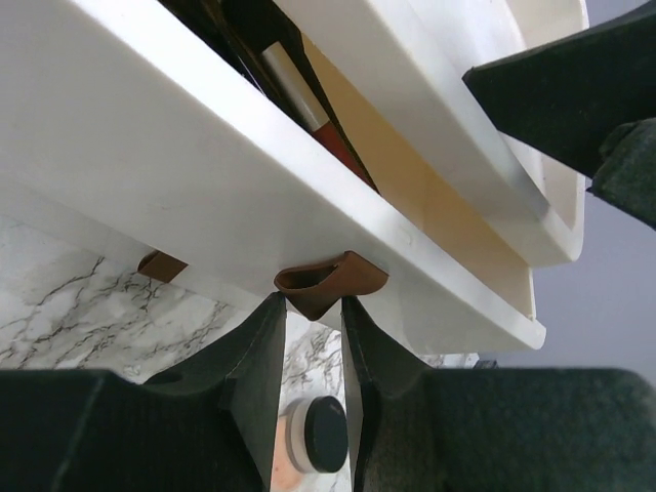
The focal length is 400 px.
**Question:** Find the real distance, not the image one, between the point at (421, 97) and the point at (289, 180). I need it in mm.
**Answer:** 51 mm

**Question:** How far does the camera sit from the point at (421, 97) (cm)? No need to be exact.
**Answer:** 12 cm

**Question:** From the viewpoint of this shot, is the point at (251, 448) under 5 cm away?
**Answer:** no

